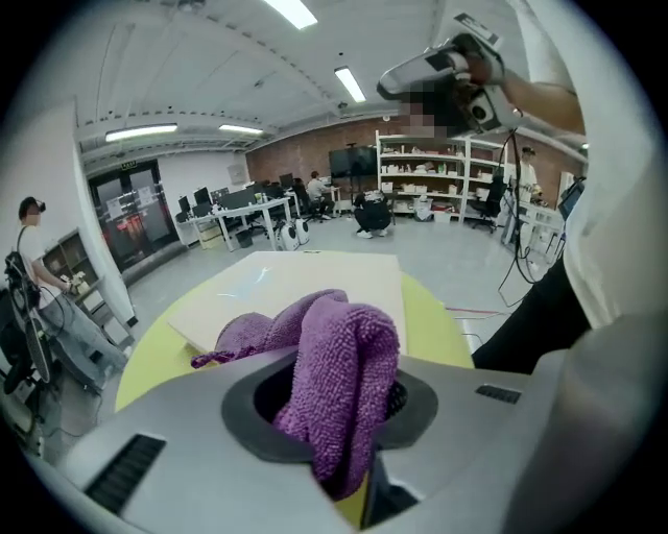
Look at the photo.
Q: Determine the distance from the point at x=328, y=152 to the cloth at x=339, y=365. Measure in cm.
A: 470 cm.
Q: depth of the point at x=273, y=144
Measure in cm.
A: 388 cm.
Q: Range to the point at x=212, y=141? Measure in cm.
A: 289 cm.
